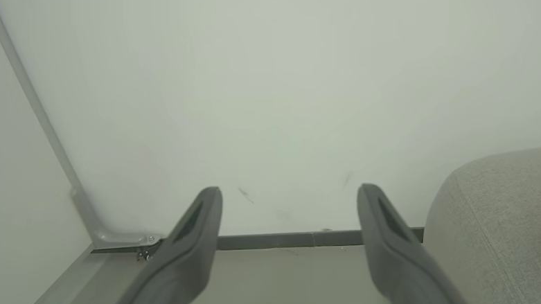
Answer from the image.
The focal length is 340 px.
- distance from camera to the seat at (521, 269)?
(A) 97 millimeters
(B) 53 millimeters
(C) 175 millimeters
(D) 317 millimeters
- D
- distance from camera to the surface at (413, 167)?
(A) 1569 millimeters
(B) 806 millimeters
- B
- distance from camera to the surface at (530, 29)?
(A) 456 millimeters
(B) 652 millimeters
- B
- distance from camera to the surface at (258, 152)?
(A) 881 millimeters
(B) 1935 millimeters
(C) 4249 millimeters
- A
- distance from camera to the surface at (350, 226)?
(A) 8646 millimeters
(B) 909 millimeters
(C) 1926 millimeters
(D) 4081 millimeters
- B
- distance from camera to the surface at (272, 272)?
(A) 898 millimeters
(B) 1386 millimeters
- A
